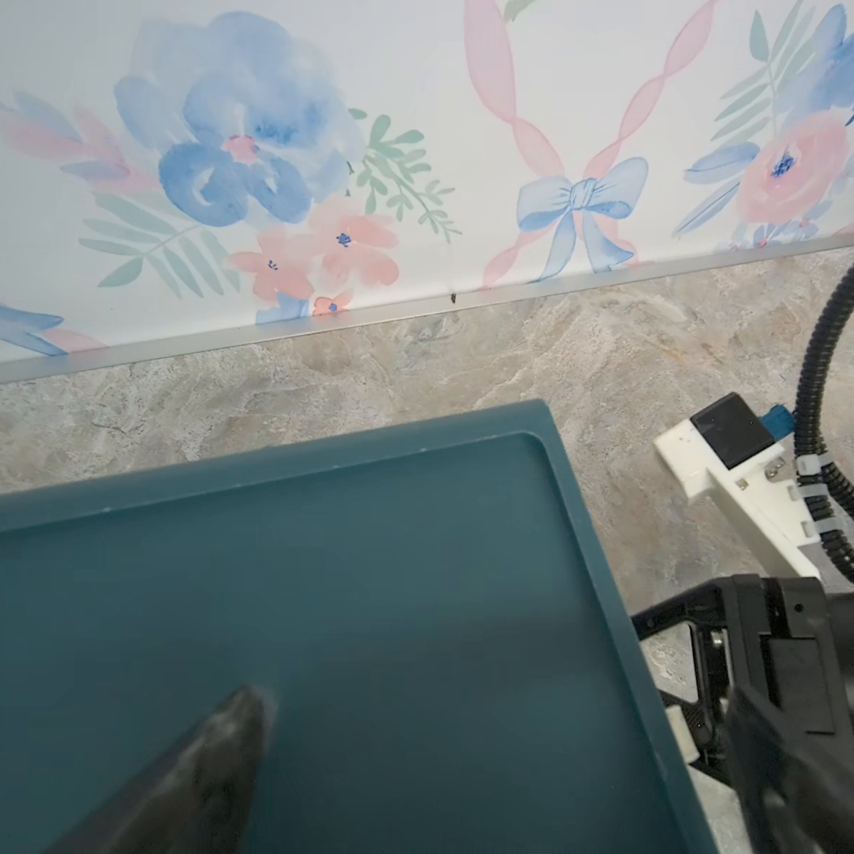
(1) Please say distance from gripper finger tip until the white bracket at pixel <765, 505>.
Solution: around 162 millimeters
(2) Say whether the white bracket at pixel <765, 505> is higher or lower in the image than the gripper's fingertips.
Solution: higher
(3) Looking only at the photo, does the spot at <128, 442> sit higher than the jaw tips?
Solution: yes
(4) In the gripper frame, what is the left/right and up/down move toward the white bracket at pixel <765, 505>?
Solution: right by 116 millimeters, down by 31 millimeters
